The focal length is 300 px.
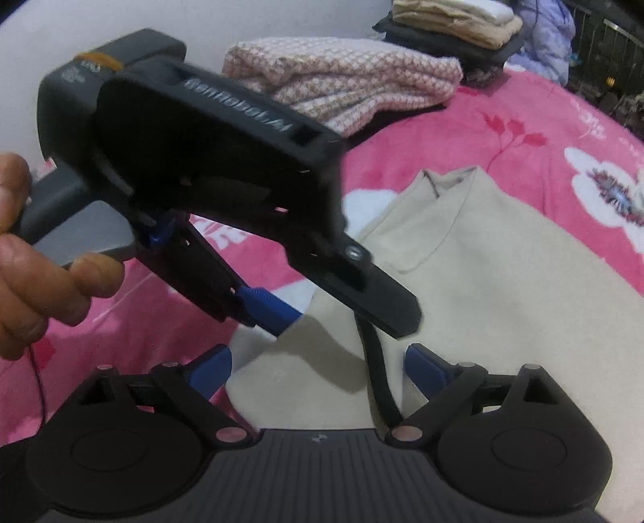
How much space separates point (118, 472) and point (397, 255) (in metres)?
0.200

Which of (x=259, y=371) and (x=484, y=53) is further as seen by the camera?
(x=484, y=53)

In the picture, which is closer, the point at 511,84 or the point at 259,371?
the point at 259,371

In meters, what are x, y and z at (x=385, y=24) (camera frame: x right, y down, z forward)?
(0.131, -0.507, 0.433)

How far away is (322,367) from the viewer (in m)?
0.165

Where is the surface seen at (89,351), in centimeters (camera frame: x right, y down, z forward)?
(-19.1, 6.2, 19.1)

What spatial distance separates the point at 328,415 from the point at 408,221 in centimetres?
15.6

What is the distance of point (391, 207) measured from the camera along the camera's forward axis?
0.246 meters

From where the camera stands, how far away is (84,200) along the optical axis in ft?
0.289

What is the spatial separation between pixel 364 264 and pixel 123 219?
88 mm

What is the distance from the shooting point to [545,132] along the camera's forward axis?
1.108ft

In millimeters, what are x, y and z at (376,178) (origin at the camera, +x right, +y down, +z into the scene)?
(54, -94, 272)

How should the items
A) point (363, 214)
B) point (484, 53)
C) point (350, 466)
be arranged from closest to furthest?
point (350, 466)
point (363, 214)
point (484, 53)

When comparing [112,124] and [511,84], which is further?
[511,84]

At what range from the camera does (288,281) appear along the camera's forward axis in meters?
0.218

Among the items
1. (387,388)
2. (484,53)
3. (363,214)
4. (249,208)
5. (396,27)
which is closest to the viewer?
(249,208)

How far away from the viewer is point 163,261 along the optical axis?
0.444ft

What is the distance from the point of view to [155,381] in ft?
0.243

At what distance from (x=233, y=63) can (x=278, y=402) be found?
35.4 centimetres

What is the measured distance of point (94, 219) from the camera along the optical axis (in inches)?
3.50

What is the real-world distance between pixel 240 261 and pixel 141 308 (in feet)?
0.300

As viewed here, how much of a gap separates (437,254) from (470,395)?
14.8 centimetres

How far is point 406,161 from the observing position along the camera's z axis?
0.942 feet
